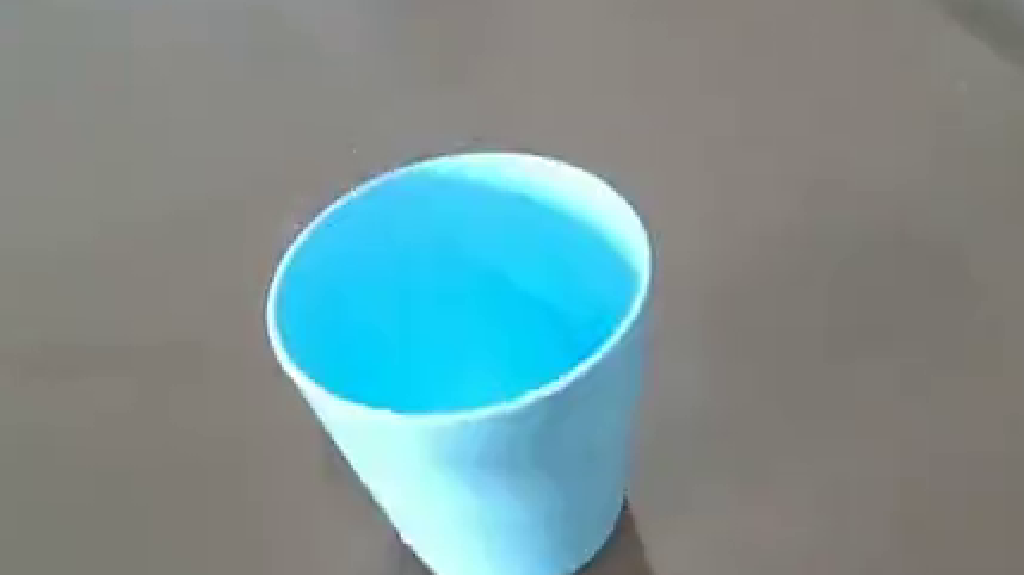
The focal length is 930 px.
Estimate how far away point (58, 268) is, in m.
0.339
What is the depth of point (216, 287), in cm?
32.0
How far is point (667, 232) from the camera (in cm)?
31.3
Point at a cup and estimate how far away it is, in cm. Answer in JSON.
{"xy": [457, 311], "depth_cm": 23.0}
